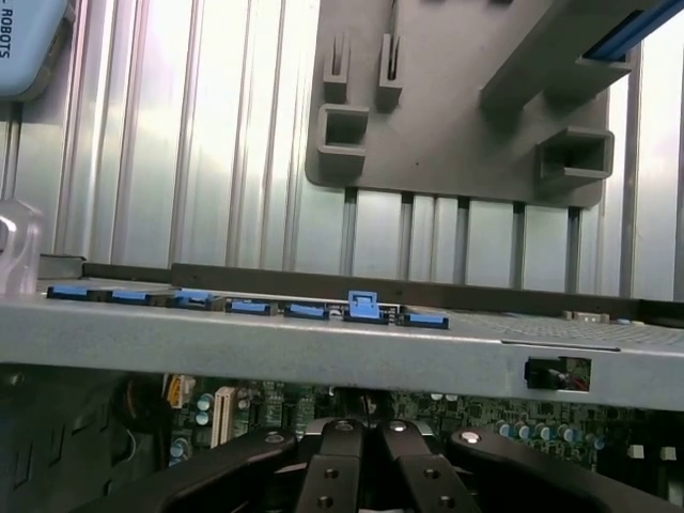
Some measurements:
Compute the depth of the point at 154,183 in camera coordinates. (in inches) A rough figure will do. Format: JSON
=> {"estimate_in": 12}
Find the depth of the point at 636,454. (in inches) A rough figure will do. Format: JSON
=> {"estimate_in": 10}
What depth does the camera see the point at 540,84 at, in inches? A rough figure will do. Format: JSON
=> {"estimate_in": 10}
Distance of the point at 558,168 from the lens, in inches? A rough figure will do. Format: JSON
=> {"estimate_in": 11}
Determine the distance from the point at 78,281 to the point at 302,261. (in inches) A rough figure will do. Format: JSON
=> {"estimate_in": 6}
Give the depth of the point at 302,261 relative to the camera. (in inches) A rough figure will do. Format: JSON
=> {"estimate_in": 12}
